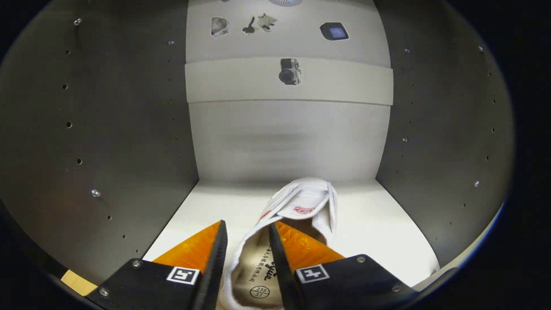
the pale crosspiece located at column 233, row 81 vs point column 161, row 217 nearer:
point column 161, row 217
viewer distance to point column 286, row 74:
24.5 cm
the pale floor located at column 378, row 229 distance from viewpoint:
19.6 cm
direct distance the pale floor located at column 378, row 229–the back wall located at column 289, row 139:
20.3 cm
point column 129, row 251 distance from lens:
11.7 cm
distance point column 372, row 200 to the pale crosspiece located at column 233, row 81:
30.3 cm
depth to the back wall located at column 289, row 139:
28.6 cm
